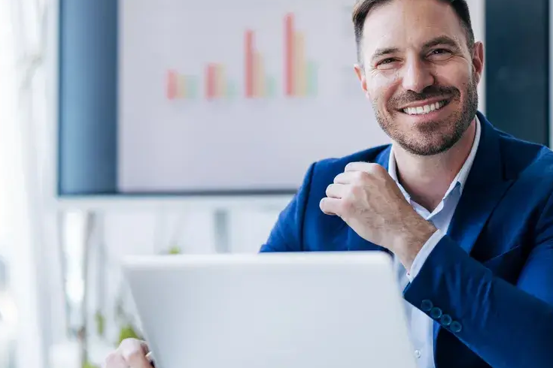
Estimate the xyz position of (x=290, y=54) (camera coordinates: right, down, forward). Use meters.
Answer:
(0.04, -0.39, 3.09)

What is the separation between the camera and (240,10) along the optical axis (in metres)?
3.15

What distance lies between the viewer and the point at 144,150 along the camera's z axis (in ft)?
10.5

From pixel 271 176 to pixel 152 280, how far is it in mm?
1920

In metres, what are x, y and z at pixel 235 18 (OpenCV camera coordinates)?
(-0.12, -0.50, 3.15)

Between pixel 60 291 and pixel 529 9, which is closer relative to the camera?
pixel 529 9

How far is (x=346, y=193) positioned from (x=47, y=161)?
2310 millimetres

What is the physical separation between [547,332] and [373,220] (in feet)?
0.99

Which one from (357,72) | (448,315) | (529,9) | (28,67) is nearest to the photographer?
(448,315)

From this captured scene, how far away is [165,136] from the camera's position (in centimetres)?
319

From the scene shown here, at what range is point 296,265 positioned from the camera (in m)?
1.08

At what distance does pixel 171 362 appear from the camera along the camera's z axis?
1208 millimetres

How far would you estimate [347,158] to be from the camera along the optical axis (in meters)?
2.05

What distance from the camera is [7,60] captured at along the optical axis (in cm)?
377

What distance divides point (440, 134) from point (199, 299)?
0.81 metres

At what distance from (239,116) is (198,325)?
2003 mm

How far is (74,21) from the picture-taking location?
3.27 meters

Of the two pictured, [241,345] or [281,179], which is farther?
[281,179]

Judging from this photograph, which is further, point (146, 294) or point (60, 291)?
point (60, 291)

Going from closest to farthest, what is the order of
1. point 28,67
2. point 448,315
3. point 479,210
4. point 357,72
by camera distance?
point 448,315
point 479,210
point 357,72
point 28,67

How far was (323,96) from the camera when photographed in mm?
3056

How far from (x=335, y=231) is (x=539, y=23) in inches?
51.9

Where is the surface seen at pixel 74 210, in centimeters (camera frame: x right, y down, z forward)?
(-63, 8, 325)
